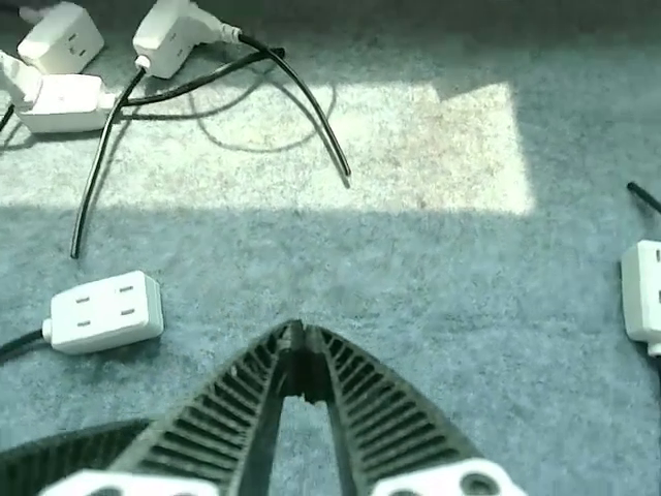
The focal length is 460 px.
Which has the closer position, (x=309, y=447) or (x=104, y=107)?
(x=309, y=447)

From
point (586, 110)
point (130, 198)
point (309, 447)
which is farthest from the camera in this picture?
point (586, 110)

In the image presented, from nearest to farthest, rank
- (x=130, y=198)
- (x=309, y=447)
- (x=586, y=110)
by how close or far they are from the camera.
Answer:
(x=309, y=447), (x=130, y=198), (x=586, y=110)

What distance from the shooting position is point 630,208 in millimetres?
283

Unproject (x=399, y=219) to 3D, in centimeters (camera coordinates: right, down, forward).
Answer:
(3.3, -1.8, 27.5)

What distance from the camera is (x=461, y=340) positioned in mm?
243

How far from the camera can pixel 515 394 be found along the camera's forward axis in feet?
0.761

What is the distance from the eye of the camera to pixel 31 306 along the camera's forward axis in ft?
0.802

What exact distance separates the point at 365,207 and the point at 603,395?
0.159 metres

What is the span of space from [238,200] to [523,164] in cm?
17.9

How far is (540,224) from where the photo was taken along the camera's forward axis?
0.905ft

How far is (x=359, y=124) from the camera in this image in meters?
0.306

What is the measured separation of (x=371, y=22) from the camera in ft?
1.143

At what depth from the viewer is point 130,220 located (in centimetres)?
26.9

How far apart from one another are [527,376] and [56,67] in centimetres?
33.7

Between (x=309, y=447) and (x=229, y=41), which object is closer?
(x=309, y=447)

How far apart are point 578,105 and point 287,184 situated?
0.205 m

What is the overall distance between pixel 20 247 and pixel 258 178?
137 mm

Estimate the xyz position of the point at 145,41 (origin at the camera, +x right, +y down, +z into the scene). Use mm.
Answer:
(-124, -129, 291)

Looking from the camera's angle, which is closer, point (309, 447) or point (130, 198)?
point (309, 447)

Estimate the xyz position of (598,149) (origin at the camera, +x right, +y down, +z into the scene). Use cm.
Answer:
(16.4, -6.4, 30.1)

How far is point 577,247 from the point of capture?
0.885 ft
